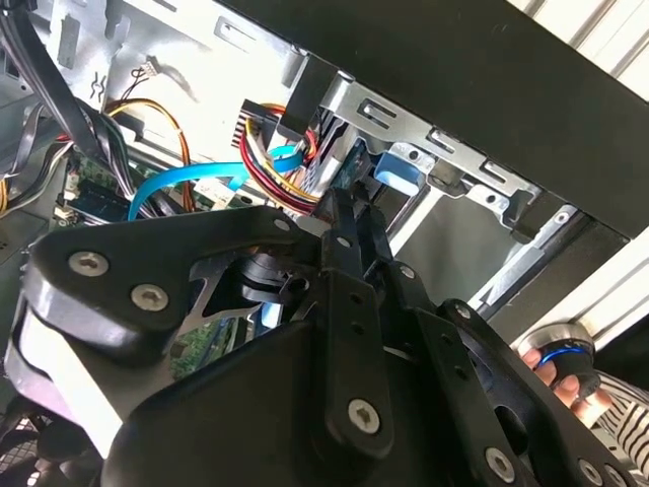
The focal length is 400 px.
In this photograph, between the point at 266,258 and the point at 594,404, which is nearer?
the point at 266,258

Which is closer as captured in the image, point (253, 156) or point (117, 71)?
point (253, 156)

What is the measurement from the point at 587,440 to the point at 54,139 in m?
0.302

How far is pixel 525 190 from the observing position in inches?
5.55

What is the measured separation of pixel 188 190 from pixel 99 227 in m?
0.203

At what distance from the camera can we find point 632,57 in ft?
0.889

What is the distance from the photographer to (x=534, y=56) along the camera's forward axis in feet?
0.359

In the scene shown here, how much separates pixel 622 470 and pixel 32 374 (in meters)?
0.116

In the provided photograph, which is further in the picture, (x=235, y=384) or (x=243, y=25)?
(x=243, y=25)

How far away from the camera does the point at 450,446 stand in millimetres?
69

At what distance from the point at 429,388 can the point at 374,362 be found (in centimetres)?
1.5

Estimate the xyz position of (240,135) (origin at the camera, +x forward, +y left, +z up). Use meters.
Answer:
(0.162, 0.033, 0.043)

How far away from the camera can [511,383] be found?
0.098 m

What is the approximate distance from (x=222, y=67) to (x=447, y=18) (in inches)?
8.16

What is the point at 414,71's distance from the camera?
112 mm

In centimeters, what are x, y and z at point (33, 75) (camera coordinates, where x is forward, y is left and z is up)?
(15.8, 11.4, 6.6)

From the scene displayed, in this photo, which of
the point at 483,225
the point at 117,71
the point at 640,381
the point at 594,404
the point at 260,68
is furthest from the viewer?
the point at 640,381

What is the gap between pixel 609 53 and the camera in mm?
270

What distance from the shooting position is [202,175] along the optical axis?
19.9 centimetres

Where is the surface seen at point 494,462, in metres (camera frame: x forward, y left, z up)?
(0.065, -0.028, -0.036)

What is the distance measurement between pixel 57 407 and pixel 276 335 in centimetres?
4.2

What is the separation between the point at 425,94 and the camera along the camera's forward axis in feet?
0.377

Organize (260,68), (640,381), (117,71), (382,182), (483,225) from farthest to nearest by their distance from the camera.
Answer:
(640,381) → (117,71) → (483,225) → (382,182) → (260,68)
